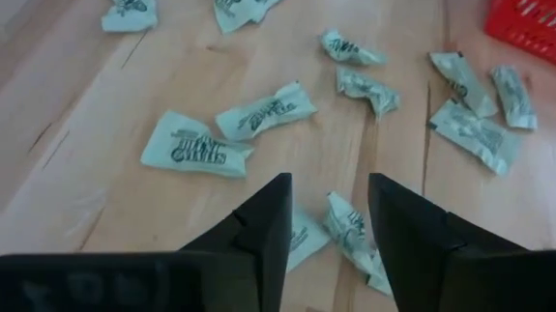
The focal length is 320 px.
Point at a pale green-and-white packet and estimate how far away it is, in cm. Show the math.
Location: (471, 131)
Endpoints: (440, 108), (514, 159)
Apparent size = √((514 − 440)² + (159 − 108)²) = 90 px
True size ≈ 6.0 cm
Depth = focal length × true size ÷ apparent size = 320 × 6.0 ÷ 90 = 21.3 cm
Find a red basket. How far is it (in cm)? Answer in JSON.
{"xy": [553, 16], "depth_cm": 23.0}
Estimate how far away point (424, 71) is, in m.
0.24
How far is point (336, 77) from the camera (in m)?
0.23
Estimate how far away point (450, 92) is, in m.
0.24
